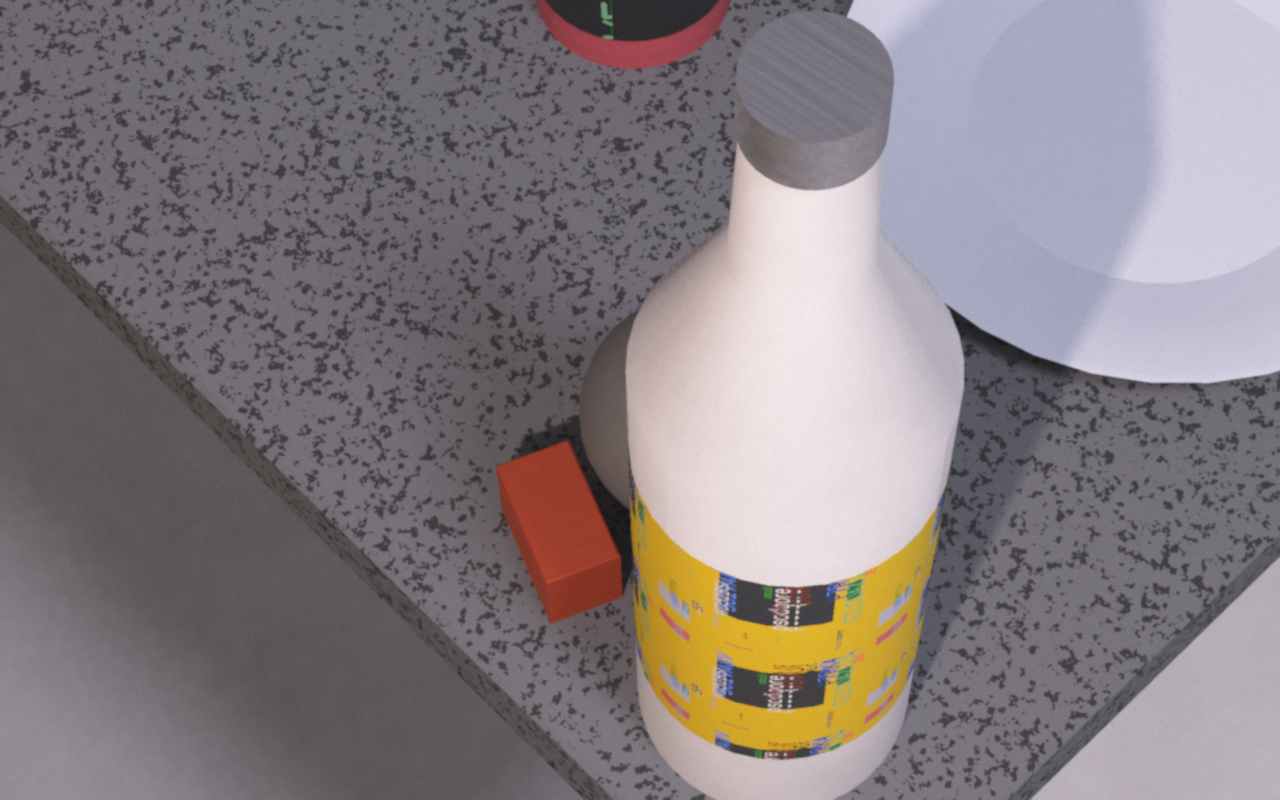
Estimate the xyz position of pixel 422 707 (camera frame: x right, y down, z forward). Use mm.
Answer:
(-115, 163, 1546)

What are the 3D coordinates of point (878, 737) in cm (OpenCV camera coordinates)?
(6.4, 9.1, 78.4)

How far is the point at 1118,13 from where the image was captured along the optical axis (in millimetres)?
921

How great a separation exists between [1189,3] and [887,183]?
124mm

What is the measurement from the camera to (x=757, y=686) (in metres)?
0.72

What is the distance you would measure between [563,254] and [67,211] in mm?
153

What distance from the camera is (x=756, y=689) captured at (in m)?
0.73

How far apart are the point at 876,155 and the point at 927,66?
350mm

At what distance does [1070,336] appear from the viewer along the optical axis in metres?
0.85

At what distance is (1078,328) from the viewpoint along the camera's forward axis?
2.807 ft

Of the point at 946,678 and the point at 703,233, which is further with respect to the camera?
the point at 703,233

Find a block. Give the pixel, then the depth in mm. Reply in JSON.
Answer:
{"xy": [560, 531], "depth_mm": 812}

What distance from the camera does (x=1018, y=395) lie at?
33.93 inches

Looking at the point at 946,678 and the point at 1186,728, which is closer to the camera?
the point at 946,678

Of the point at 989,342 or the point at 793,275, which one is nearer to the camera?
the point at 793,275

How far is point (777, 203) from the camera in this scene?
1.871 ft

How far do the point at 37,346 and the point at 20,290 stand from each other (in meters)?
0.04

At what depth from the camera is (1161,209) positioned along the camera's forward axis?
886 mm
